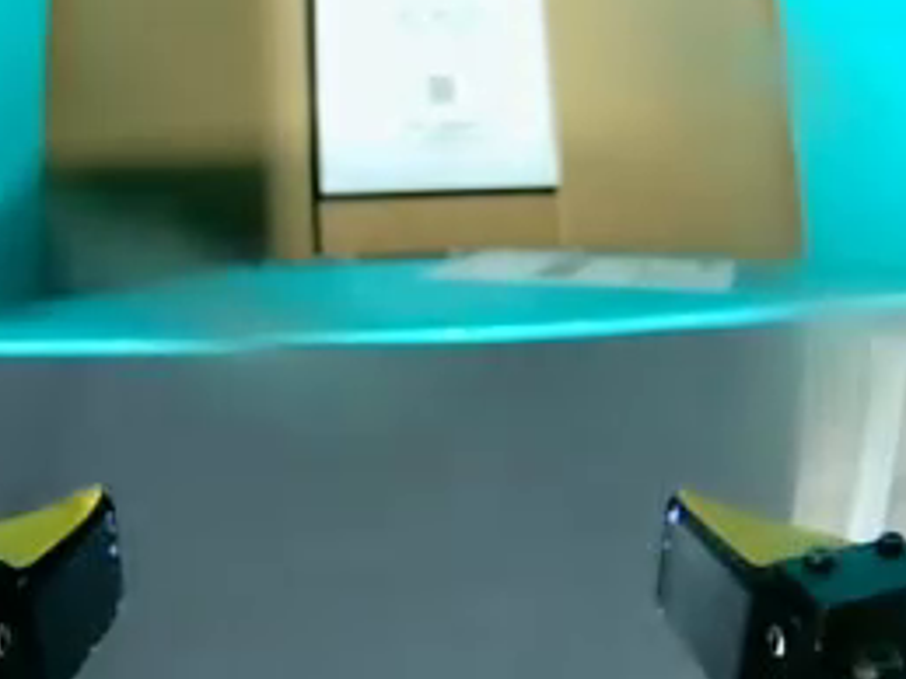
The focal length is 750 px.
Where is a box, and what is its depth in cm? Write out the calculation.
Pixel: (432, 15)
Edges: (315, 37), (543, 30)
Apparent size = √((543 - 315)² + (37 - 30)²) = 228 px
Real size ≈ 10.9 cm
Distance = focal length × real size / apparent size = 750 × 10.9 / 228 = 35.9 cm
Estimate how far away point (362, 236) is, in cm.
34.4
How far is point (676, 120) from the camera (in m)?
0.34
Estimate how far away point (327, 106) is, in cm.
34.4
